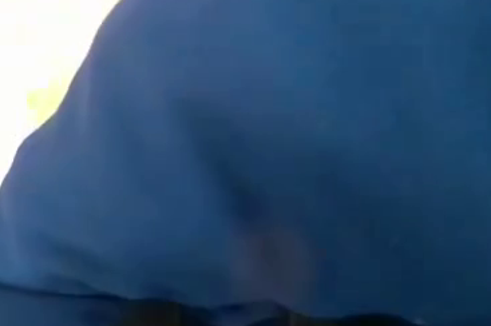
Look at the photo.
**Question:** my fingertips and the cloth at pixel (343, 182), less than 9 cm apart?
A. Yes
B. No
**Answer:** A

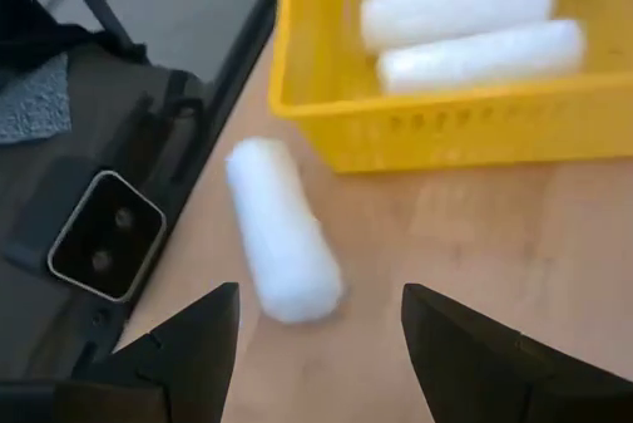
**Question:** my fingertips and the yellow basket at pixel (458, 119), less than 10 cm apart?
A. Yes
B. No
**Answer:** A

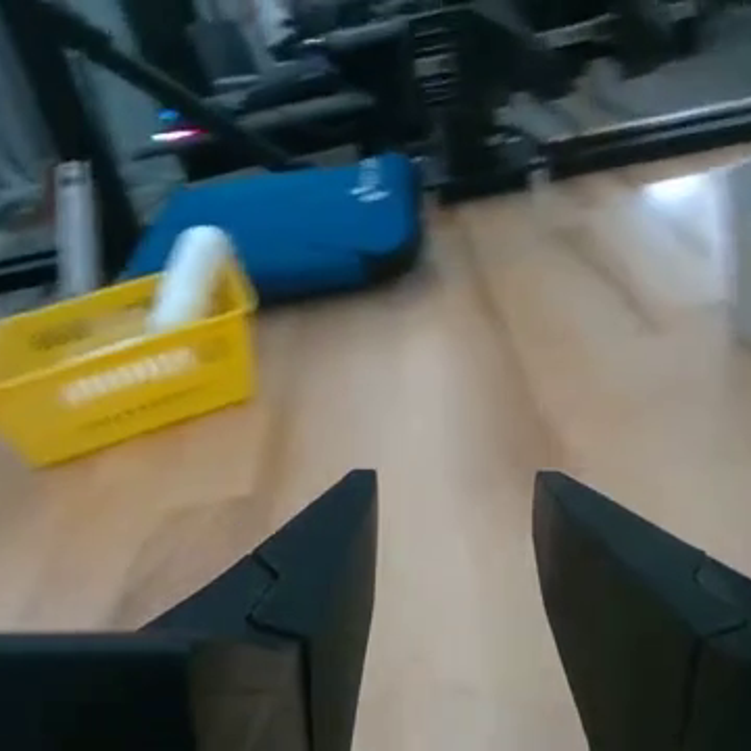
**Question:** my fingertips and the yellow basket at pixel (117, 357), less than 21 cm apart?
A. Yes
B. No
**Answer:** B

